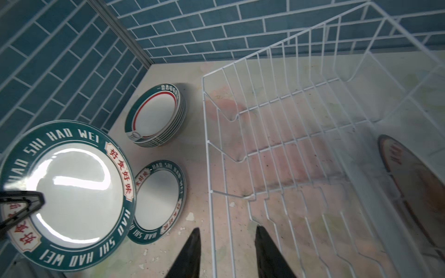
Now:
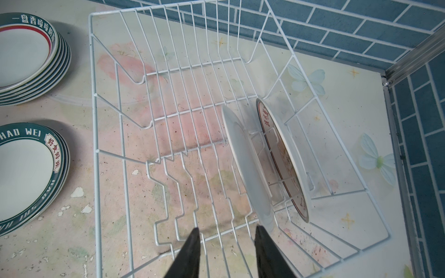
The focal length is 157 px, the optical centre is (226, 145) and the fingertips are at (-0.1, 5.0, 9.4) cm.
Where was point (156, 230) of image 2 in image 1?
[253, 269]
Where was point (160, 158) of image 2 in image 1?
[255, 193]
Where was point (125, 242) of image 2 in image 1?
[226, 274]
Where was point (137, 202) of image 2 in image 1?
[234, 235]
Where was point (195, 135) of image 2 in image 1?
[289, 170]
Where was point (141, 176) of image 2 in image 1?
[237, 209]
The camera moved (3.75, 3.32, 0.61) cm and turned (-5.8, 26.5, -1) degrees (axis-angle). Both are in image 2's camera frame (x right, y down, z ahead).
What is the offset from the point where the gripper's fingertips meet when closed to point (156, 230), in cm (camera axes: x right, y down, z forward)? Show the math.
Match in image 1: (253, 269)
Lens distortion: small, but non-square pixels can throw off triangulation
Depth by eye ~ 27.2 cm
Right of the camera ~ -12.2 cm
Down from the camera ~ 13.7 cm
From the fingertips = (right, down, depth) - fingertips = (-12.2, 13.7, 27.2) - (-0.1, 5.0, 9.4) = (-12.1, 8.7, 17.8) cm
Is that point where the fingertips would close? no
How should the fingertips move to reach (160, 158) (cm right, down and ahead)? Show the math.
Match in image 1: (255, 193)
Lens distortion: small
With the camera's turn undone = (255, 193) rotated by (5.8, -26.5, 1) degrees = (180, 177)
Shift in x = 180 - 160 = 20 px
Pixels from centre = 180 - 226 = -46 px
Depth = (focal length * move right - pixels from centre * move ahead) / shift = (157 * 3.75 - (-46) * 0.61) / 20 = (588.75 - (-28.06)) / 20 = 616.81 / 20 = 30.8 cm
Right of the camera ~ -12.9 cm
Down from the camera ~ 2.4 cm
From the fingertips = (right, down, depth) - fingertips = (-12.9, 2.4, 30.8) - (-0.1, 5.0, 9.4) = (-12.8, -2.6, 21.4) cm
Is that point where the fingertips would close? no
